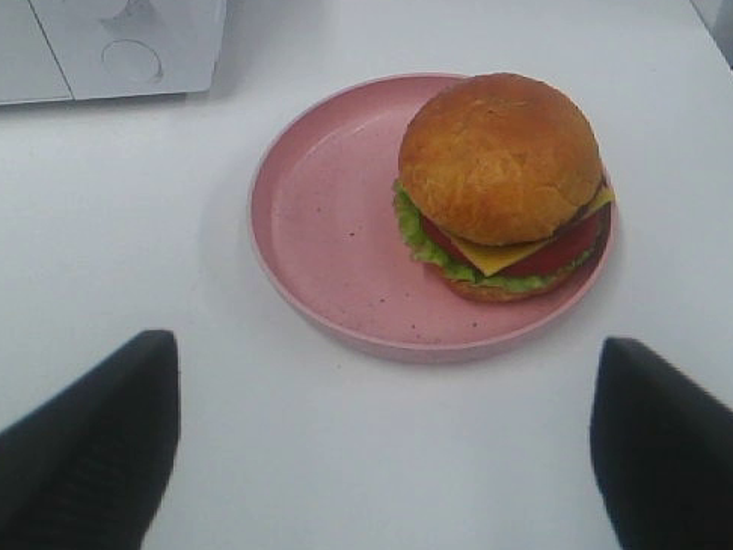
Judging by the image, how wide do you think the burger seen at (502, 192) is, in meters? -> 0.107
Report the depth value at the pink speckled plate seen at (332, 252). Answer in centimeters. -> 42.9
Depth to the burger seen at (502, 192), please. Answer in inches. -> 13.2
